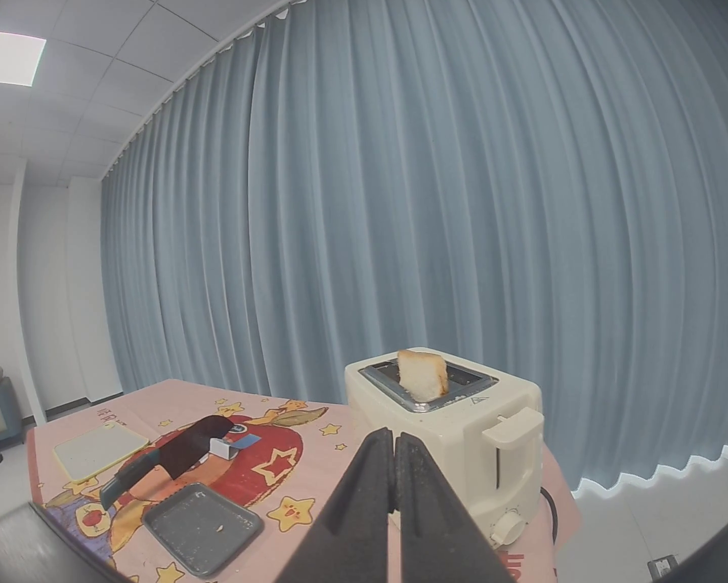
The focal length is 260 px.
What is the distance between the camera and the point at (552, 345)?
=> roughly 810 mm
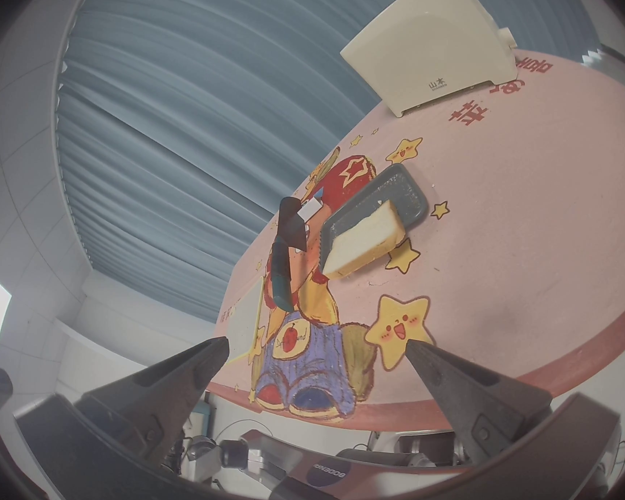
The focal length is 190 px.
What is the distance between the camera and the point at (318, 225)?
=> roughly 351 mm
